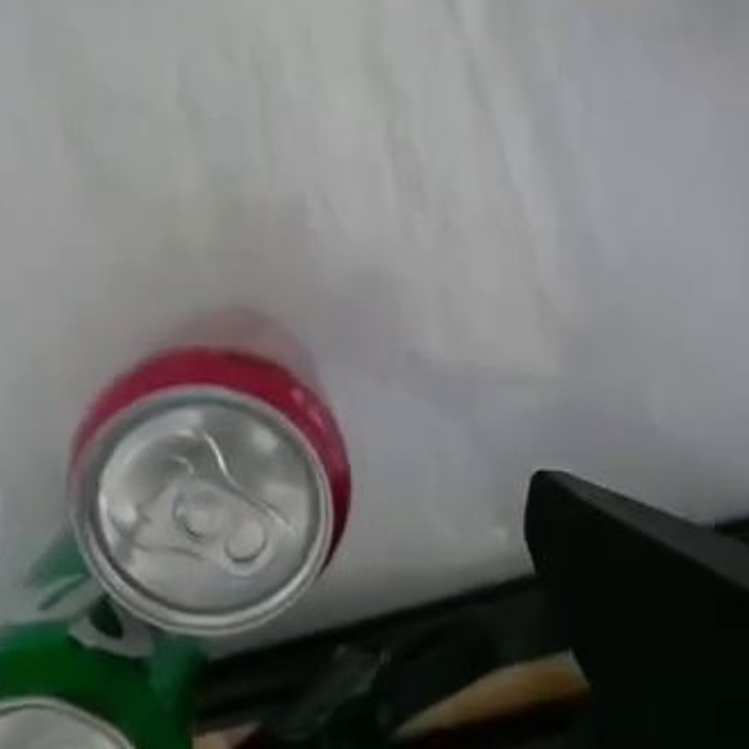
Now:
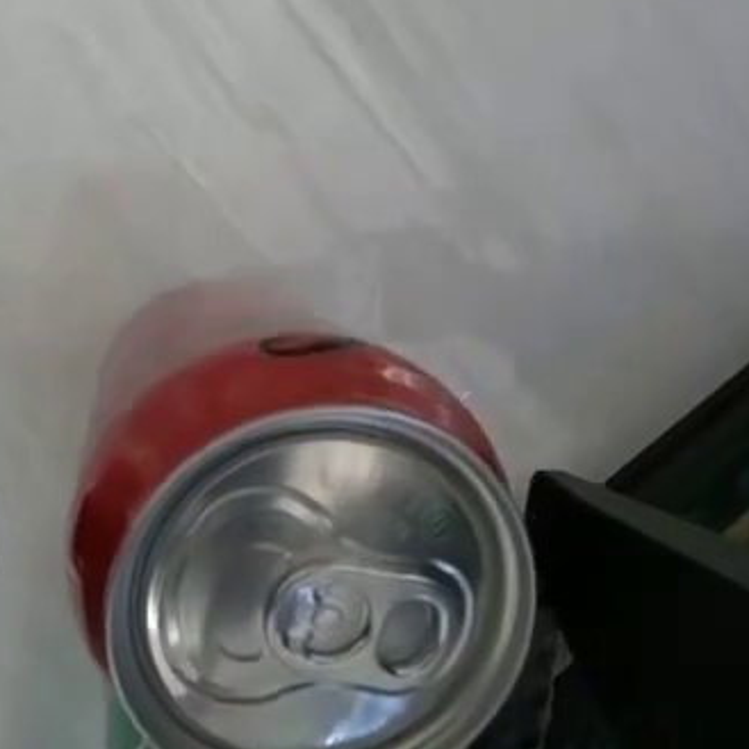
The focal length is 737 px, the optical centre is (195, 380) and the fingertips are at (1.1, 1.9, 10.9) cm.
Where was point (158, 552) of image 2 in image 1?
[124, 439]
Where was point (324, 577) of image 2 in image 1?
[207, 489]
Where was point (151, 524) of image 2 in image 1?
[125, 421]
